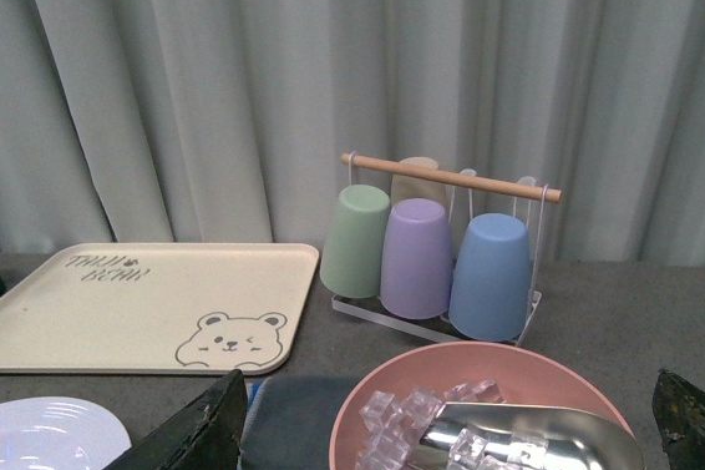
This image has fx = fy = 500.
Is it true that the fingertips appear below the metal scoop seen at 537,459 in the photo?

no

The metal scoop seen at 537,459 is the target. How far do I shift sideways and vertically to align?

right 8.0 centimeters, down 19.1 centimeters

